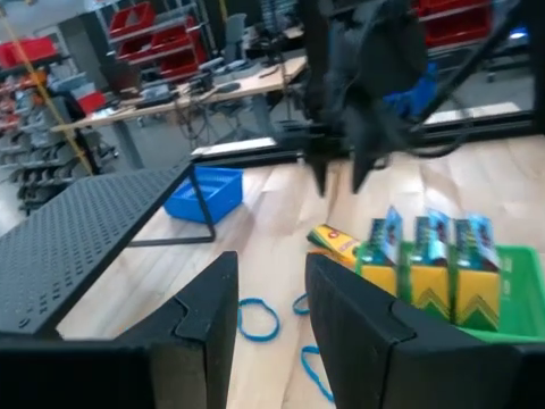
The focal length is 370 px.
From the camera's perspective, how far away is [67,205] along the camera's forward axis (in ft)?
1.613

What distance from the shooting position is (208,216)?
57.6 cm

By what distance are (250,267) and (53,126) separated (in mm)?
2636

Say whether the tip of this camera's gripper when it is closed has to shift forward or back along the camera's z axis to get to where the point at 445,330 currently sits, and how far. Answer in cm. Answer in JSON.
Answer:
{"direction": "back", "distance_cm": 4.5}

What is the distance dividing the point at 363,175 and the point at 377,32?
19.2 centimetres

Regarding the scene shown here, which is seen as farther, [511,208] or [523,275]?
[511,208]

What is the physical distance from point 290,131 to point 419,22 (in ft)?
0.508

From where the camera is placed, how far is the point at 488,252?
29.1cm

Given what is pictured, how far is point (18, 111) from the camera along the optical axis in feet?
8.387

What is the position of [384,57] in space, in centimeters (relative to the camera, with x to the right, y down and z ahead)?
(9.5, -12.7, 32.6)

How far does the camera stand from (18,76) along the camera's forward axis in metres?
2.472

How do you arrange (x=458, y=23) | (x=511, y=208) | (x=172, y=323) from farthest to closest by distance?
(x=458, y=23) → (x=511, y=208) → (x=172, y=323)

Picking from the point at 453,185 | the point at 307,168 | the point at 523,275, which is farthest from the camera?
the point at 307,168

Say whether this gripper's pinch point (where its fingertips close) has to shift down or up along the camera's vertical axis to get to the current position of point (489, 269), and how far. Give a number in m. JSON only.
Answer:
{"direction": "down", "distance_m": 0.028}

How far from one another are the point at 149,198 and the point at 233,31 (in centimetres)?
296.9

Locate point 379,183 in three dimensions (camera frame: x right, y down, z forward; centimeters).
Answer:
(17.8, -3.5, 63.5)

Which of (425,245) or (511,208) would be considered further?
(511,208)

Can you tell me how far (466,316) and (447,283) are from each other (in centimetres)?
3.2

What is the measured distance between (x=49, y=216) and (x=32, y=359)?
520mm

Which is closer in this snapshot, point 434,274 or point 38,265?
point 434,274

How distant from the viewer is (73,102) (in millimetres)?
2450

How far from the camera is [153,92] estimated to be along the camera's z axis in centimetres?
249.9

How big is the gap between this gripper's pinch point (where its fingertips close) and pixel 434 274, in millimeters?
228

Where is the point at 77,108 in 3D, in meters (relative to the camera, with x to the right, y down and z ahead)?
(-1.373, -0.677, 2.472)

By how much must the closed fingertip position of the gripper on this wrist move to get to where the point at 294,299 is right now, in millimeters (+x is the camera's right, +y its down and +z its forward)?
(25, 92, 327)

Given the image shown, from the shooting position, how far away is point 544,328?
26.7cm

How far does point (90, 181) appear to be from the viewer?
560mm
